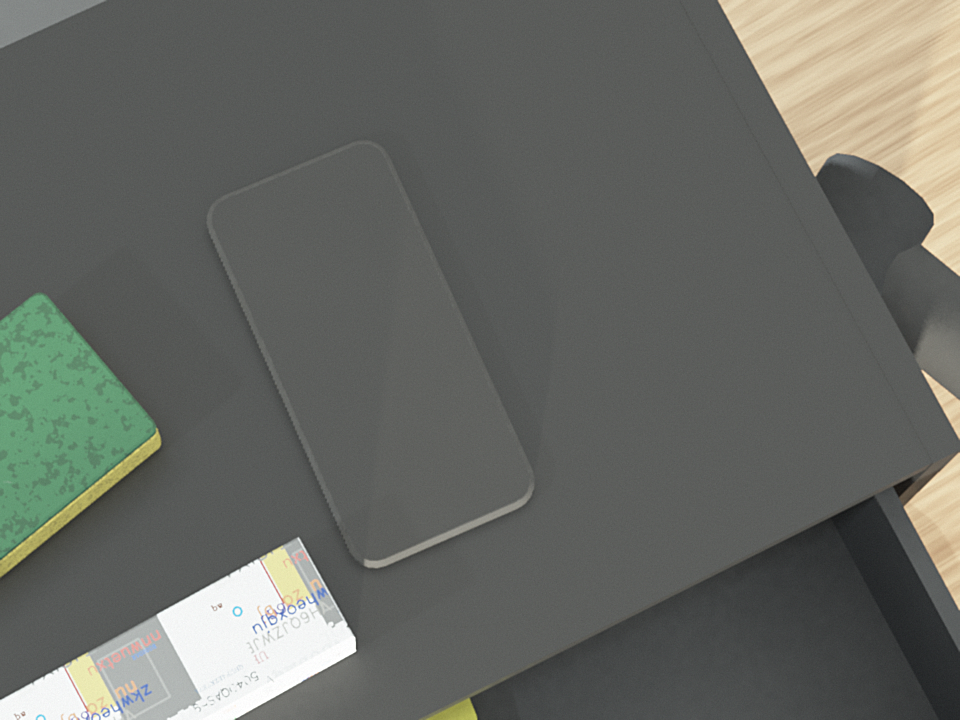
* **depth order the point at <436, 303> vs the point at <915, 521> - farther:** point at <915, 521>
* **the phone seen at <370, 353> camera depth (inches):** 41.9
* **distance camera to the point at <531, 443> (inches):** 42.0
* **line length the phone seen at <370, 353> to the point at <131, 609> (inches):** 5.2
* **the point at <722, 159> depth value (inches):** 43.1
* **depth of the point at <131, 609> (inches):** 41.2
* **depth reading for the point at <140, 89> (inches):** 43.0
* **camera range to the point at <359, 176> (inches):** 42.5
